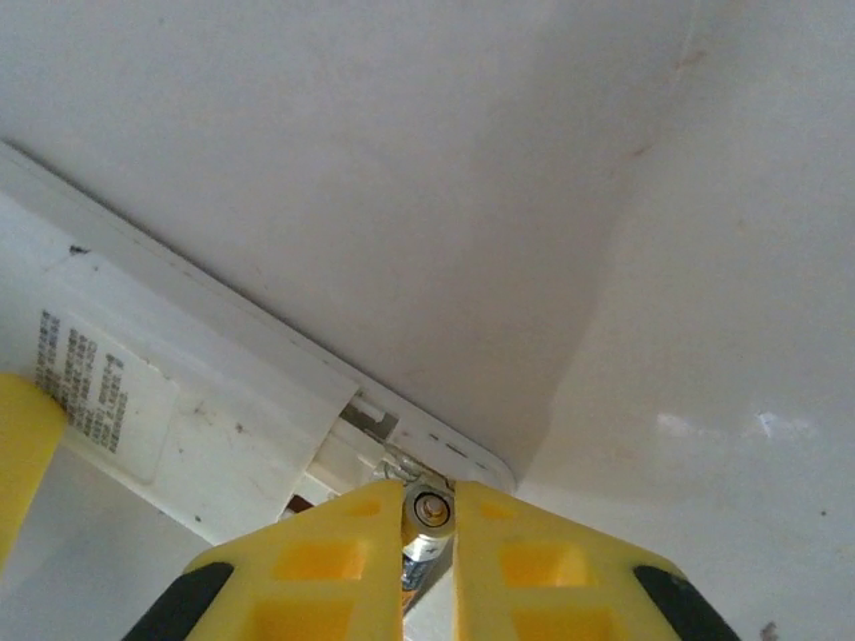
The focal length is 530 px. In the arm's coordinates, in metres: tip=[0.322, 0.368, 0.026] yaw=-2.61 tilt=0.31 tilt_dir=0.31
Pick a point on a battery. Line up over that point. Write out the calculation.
Battery: at (429, 510)
Where the gripper would land: (432, 508)
Offset right in the image ≈ 0.001 m
Offset up in the image ≈ 0.004 m
Image right, in the arm's axes = (cos(yaw), sin(yaw)) = (cos(-2.61), sin(-2.61)) = (-0.862, -0.507)
Image up, in the arm's axes = (-sin(yaw), cos(yaw)) = (0.507, -0.862)
Move = offset right × image right + offset up × image up = 0.001 × (-0.862, -0.507) + 0.004 × (0.507, -0.862) = (0.001, -0.004) m
Target = tip + move = (0.322, 0.368) + (0.001, -0.004) = (0.323, 0.364) m
Length of the move = √(0.001² + (-0.004)²) = 0.004 m
Lined up to begin with (within 0.02 m)? 0.004 < 0.02, so yes
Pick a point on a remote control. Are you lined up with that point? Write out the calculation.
Remote control: at (160, 387)
Where the gripper would land: (432, 508)
Offset right in the image ≈ -0.048 m
Offset up in the image ≈ 0.020 m
Image right, in the arm's axes = (cos(yaw), sin(yaw)) = (cos(-2.61), sin(-2.61)) = (-0.862, -0.507)
Image up, in the arm's axes = (-sin(yaw), cos(yaw)) = (0.507, -0.862)
Move = offset right × image right + offset up × image up = -0.048 × (-0.862, -0.507) + 0.020 × (0.507, -0.862) = (0.052, 0.007) m
Target = tip + move = (0.322, 0.368) + (0.052, 0.007) = (0.374, 0.375) m
Length of the move = √(0.052² + 0.007²) = 0.052 m
Lined up (within 0.02 m)? 0.052 ≥ 0.02, so no
